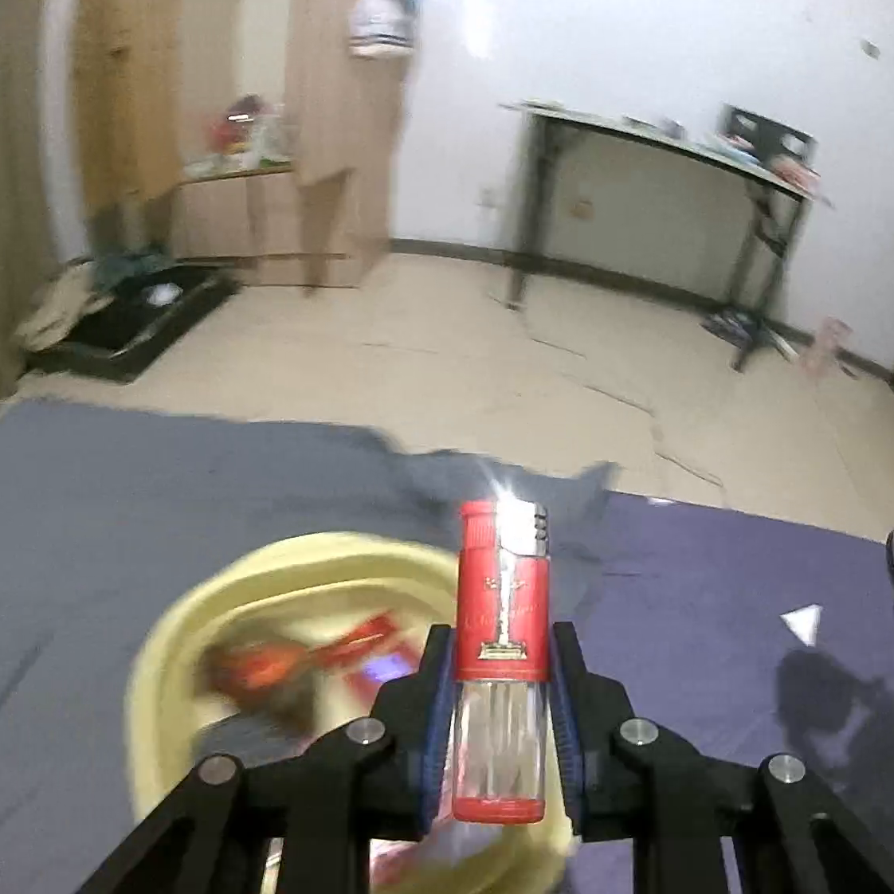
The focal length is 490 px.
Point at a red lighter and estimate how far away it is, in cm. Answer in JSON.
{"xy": [503, 567], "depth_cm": 11.1}
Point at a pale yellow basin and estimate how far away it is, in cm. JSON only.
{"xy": [318, 586], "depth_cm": 28.4}
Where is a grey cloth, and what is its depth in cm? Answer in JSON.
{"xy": [70, 520], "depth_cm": 35.5}
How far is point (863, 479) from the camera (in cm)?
126.0
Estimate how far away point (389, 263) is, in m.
1.757
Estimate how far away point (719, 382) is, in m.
1.462
